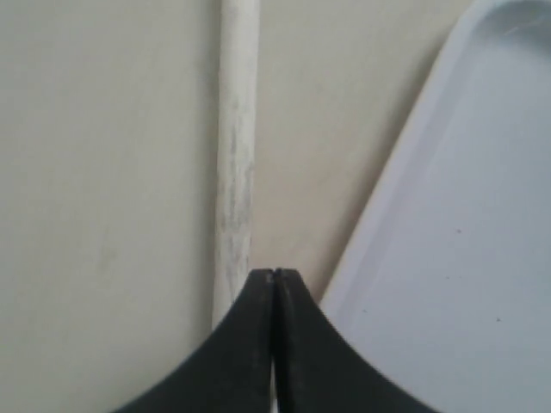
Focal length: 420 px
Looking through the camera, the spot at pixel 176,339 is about 16.8 centimetres away.
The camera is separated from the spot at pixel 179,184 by 16.4 centimetres.
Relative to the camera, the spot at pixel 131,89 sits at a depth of 16.1 centimetres.
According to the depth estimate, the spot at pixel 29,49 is 16.0 centimetres from the camera.
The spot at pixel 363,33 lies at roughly 16.1 centimetres from the camera.
